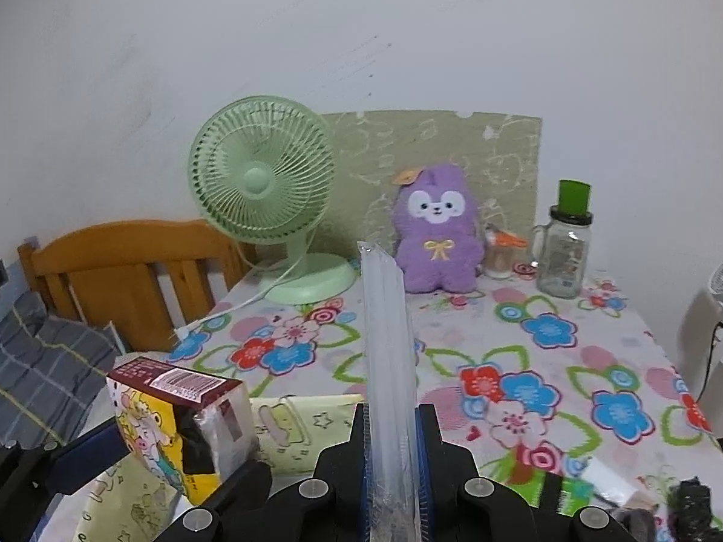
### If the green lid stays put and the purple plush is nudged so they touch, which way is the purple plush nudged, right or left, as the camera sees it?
Right

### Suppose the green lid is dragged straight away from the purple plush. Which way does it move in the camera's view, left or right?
Right

